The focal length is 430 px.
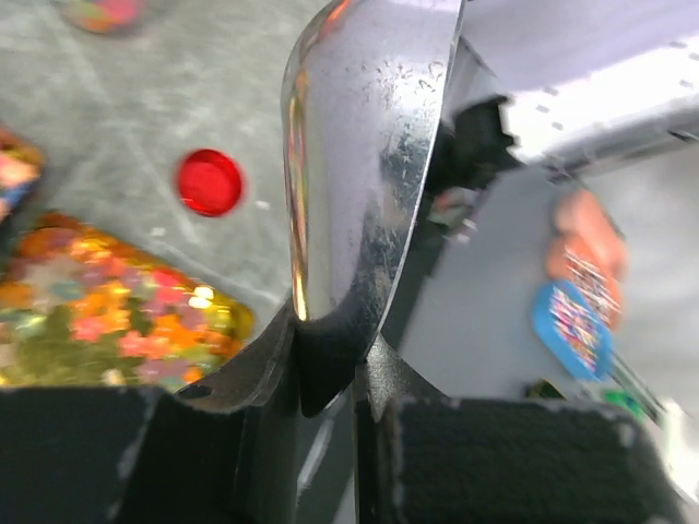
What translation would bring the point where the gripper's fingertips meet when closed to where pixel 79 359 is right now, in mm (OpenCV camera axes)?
(-194, 53, 165)

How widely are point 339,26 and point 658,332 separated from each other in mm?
1428

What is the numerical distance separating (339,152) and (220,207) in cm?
34.0

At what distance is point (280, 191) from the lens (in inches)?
17.68

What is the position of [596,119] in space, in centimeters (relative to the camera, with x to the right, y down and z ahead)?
(23.6, -13.8, 40.2)

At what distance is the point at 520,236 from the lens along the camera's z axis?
69.6 centimetres

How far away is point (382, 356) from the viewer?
0.319 ft

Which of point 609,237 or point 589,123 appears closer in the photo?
point 589,123

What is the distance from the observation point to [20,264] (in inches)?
11.69

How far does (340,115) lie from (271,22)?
0.47 meters

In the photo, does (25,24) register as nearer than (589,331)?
Yes

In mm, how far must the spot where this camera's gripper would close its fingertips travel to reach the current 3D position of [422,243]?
419

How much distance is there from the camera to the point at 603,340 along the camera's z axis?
0.72 meters

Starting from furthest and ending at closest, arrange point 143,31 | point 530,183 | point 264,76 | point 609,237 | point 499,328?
point 609,237
point 530,183
point 499,328
point 264,76
point 143,31

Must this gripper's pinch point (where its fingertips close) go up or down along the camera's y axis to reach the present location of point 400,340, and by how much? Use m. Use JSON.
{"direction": "down", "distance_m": 0.071}

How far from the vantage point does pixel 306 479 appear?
0.40 metres

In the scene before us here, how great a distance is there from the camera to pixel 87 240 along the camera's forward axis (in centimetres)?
32.6

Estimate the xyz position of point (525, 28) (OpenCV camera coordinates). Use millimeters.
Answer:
(274, -363, 651)

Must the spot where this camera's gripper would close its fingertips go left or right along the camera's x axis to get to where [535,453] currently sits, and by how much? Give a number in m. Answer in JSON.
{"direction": "right", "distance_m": 0.020}

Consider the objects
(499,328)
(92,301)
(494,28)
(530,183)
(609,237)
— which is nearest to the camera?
(92,301)

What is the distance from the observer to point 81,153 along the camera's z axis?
1.132 feet

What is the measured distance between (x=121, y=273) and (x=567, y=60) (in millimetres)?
699

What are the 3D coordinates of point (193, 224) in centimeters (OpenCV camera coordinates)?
(-14.1, -3.7, 39.0)

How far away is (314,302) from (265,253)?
0.34 metres

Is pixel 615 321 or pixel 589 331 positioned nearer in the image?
pixel 589 331

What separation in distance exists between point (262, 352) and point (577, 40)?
74.2cm

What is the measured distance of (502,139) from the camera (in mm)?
440
